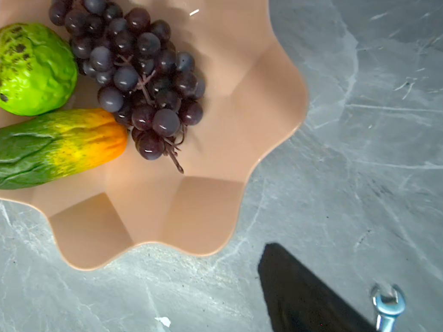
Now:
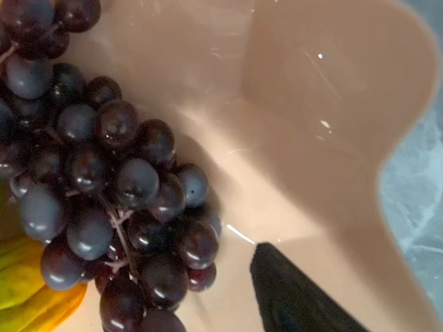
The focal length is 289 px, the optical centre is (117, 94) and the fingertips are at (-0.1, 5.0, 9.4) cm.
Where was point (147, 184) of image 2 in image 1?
[153, 43]
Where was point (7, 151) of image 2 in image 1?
[83, 41]
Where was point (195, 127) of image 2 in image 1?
[186, 34]
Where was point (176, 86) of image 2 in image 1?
[173, 11]
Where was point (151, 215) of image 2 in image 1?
[158, 69]
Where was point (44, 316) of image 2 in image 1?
[102, 139]
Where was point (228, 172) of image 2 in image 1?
[206, 54]
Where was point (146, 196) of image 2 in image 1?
[152, 48]
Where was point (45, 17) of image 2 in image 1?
out of view
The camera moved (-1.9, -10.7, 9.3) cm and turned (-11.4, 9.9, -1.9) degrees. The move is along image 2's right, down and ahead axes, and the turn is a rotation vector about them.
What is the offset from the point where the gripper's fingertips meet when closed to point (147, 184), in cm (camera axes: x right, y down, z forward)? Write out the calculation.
Match in image 1: (153, 43)
Lens distortion: small
Without the rotation = (153, 43) rotated by (11.4, -9.9, 1.9) degrees = (106, -18)
Shift in y = -18 - 184 = -202 px
Pixels from centre = -18 - 94 = -112 px
Depth = (focal length * move down - pixels from centre * move ahead) / shift = (289 * (-10.7) - (-112) * 9.3) / (-202) = (-3092.3 - (-1041.6)) / (-202) = -2050.7 / (-202) = 10.2 cm
Right of the camera ≈ 1.0 cm
Down from the camera ≈ 3.0 cm
From the fingertips = (right, down, depth) - fingertips = (1.0, 3.0, 10.2) - (-0.1, 5.0, 9.4) = (1.1, -2.0, 0.8) cm
If I closed now, would that point be between the fingertips? no
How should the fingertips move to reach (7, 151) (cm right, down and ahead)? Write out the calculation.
Match in image 1: (83, 41)
Lens distortion: small
Without the rotation = (83, 41) rotated by (11.4, -9.9, 1.9) degrees = (30, -27)
Shift in y = -27 - 151 = -178 px
Pixels from centre = -27 - 94 = -121 px
Depth = (focal length * move down - pixels from centre * move ahead) / shift = (289 * (-10.7) - (-121) * 9.3) / (-178) = (-3092.3 - (-1125.3)) / (-178) = -1967 / (-178) = 11.1 cm
Right of the camera = (x - centre x) * depth / focal length = (7 - 117) * 11.1 / 289 = -4.2 cm
Down from the camera = (y - centre y) * depth / focal length = (151 - 94) * 11.1 / 289 = 2.2 cm
From the fingertips = (right, down, depth) - fingertips = (-4.2, 2.2, 11.1) - (-0.1, 5.0, 9.4) = (-4.1, -2.8, 1.7) cm
If I closed now, would that point be between the fingertips? no
